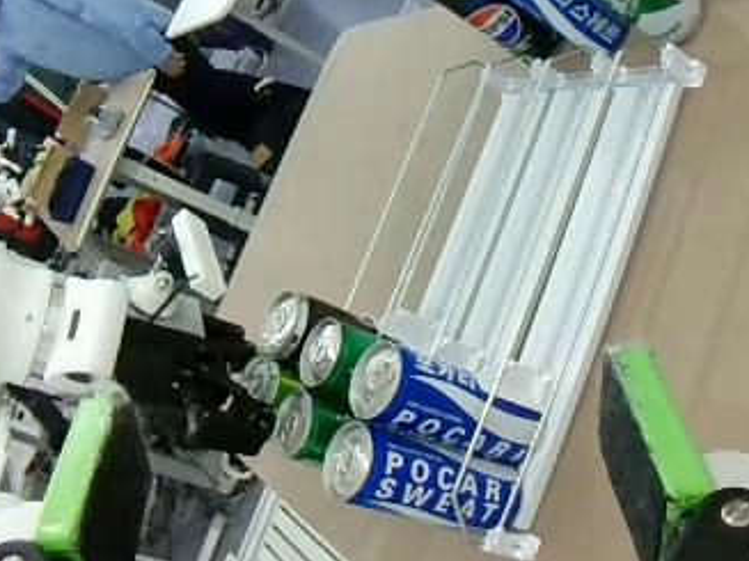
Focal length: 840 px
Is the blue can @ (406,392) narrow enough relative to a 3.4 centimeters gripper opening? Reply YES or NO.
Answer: NO.
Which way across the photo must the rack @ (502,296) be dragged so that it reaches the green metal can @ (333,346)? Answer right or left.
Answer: Left.
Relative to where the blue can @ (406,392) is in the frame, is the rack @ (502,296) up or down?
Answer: Up.
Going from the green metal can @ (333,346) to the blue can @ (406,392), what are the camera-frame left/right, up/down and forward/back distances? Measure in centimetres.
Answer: Right 5.3 centimeters, then down 1.1 centimeters, then back 7.5 centimeters.
